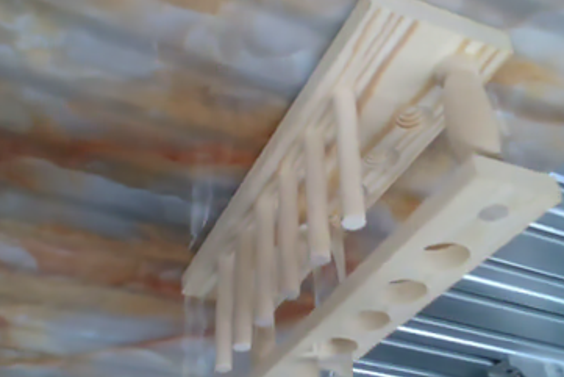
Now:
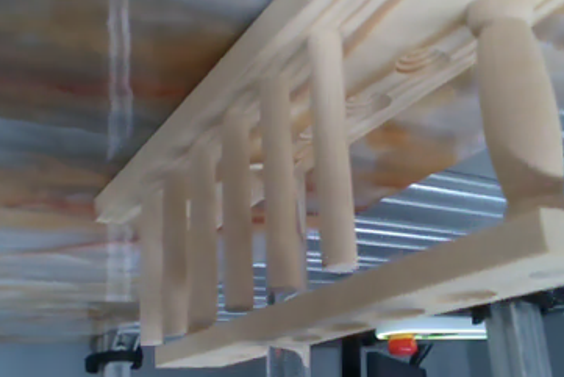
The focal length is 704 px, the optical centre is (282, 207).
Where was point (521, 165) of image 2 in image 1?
[467, 143]
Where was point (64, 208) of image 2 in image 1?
[156, 289]
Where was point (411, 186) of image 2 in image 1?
hidden
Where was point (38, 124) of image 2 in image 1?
[148, 192]
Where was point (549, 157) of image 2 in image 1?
[486, 139]
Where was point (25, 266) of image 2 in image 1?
[116, 367]
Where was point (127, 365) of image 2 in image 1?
out of view
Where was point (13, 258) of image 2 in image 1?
[107, 356]
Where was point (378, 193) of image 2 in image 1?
hidden
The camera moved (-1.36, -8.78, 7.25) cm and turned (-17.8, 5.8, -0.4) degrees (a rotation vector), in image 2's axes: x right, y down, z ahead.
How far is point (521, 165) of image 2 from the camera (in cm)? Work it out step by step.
In image 1: (467, 143)
Lens distortion: small
With the camera's turn undone = (467, 143) rotated by (17.8, -5.8, 0.4) degrees = (405, -87)
Parallax in y = -87 - 165 = -252 px
Pixels from centre = -87 - 207 = -294 px
Depth = (focal length · move down - pixels from centre · move ahead) / parallax = (704 · (-8.78) - (-294) · 7.25) / (-252) = (-6181.12 - (-2131.5)) / (-252) = -4049.62 / (-252) = 16.1 cm
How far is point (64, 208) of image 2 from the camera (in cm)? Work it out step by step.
In image 1: (156, 289)
Lens distortion: small
With the camera's turn undone = (156, 289) rotated by (17.8, -5.8, 0.4) degrees = (78, 66)
Parallax in y = 66 - 208 = -142 px
Pixels from centre = 66 - 207 = -141 px
Depth = (focal length · move down - pixels from centre · move ahead) / parallax = (704 · (-8.78) - (-141) · 7.25) / (-142) = (-6181.12 - (-1022.25)) / (-142) = -5158.87 / (-142) = 36.3 cm
